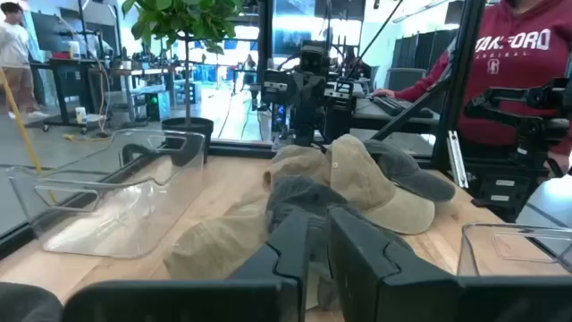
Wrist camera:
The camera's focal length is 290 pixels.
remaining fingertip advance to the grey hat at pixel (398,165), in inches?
Approximately 15.3 inches.
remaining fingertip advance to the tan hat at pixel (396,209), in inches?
Approximately 12.8 inches.
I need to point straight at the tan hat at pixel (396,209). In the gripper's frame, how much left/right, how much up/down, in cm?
Right: 16.6 centimetres, then down: 17.7 centimetres.
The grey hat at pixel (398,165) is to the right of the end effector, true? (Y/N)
Y.
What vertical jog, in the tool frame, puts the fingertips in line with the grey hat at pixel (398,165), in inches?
Down: 4.8 inches.
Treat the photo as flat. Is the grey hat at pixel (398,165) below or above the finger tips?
Above.
